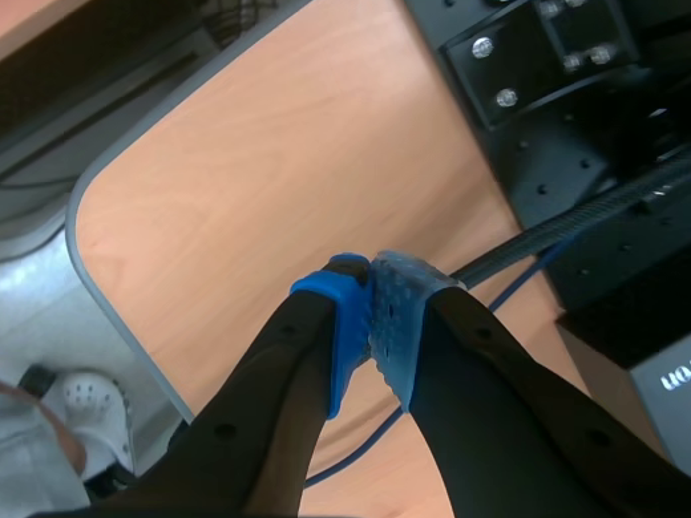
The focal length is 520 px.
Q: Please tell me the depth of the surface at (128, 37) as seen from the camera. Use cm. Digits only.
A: 42.1
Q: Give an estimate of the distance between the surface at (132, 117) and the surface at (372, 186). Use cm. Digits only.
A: 38.3
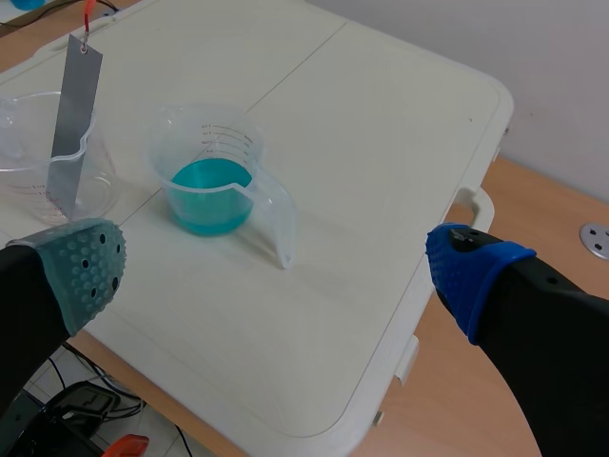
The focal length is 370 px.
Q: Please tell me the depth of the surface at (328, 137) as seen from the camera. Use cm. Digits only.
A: 43.8
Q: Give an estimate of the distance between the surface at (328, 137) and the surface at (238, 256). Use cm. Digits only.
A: 18.4
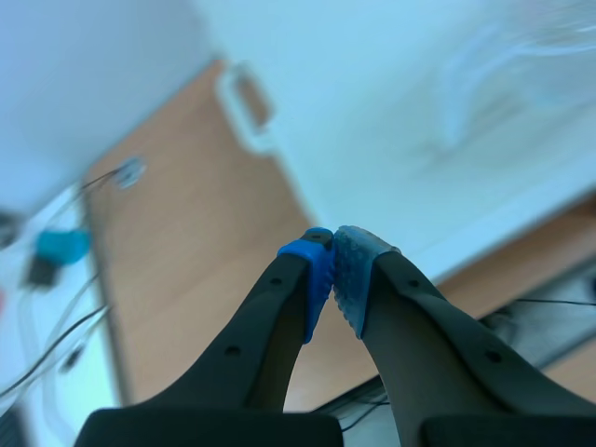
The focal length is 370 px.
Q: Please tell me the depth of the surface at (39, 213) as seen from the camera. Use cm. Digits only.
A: 86.3
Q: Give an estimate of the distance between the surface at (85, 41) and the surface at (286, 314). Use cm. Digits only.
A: 77.4
